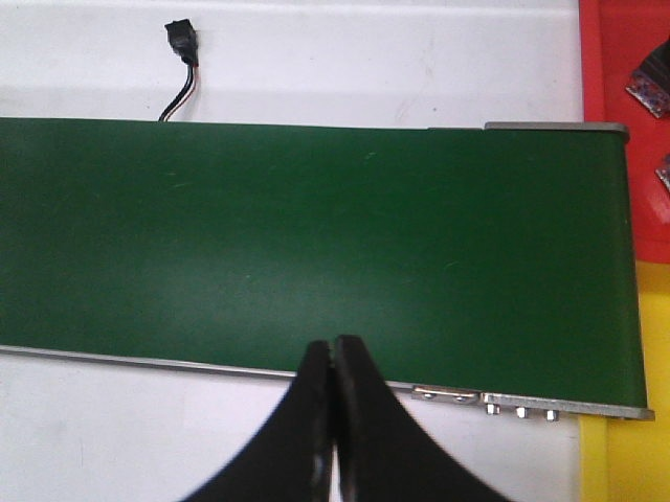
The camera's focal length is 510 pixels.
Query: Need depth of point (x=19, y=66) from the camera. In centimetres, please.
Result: 46.0cm
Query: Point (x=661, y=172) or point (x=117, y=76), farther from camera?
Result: point (x=117, y=76)
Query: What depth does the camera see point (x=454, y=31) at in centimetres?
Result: 41.5cm
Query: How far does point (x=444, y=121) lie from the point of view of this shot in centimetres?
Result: 38.8cm
